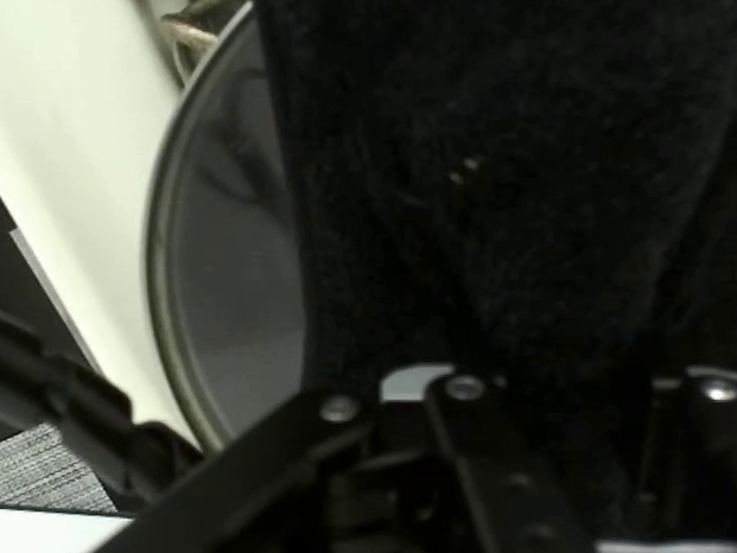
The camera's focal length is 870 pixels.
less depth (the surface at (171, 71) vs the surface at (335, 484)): the surface at (335, 484)
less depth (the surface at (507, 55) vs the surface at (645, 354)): the surface at (507, 55)
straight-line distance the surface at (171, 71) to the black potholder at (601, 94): 217 millimeters
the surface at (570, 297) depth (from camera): 137 millimeters
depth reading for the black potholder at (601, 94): 124 millimeters
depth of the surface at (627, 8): 118 millimeters
